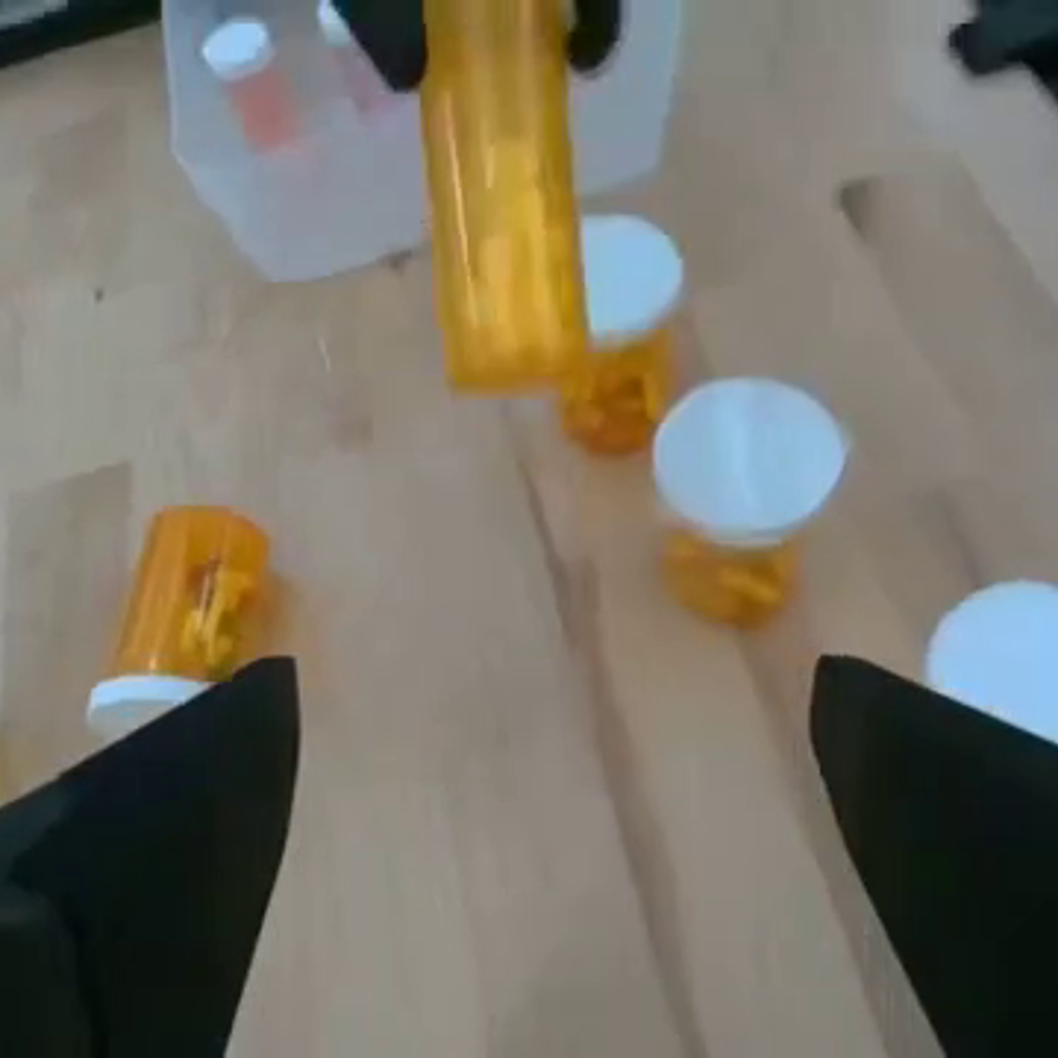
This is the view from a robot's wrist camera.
Prompt: If the small orange medicine bottle at x=615, y=395 were picked up and set down right beside the slim bottle at x=498, y=104, would it have moved mostly toward the camera or away from the camera?
Response: toward the camera

Prompt: Would the big white cap at x=750, y=442 need a longer hook than the slim bottle at x=498, y=104 to pull it in to the camera?
Response: yes

Prompt: Pushing a blind up over this picture from the bottom, which disappears first: the big white cap at x=750, y=442 or the slim bottle at x=498, y=104?
Response: the big white cap

Prompt: From the camera's angle, does the big white cap at x=750, y=442 head right if it's pushed away from the slim bottle at x=498, y=104?
Response: yes

Prompt: In the camera image, which way should you move to go from the slim bottle at x=498, y=104 toward the big white cap at x=750, y=442, left or right?
Response: right

